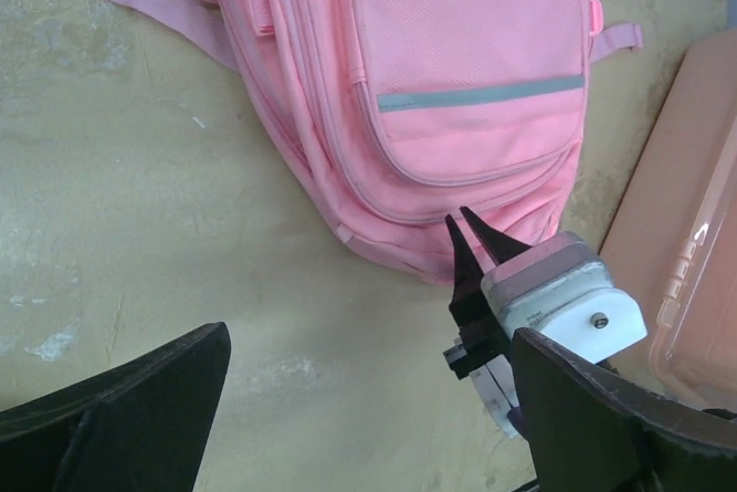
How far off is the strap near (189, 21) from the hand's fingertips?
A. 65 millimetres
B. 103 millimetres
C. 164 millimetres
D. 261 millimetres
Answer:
D. 261 millimetres
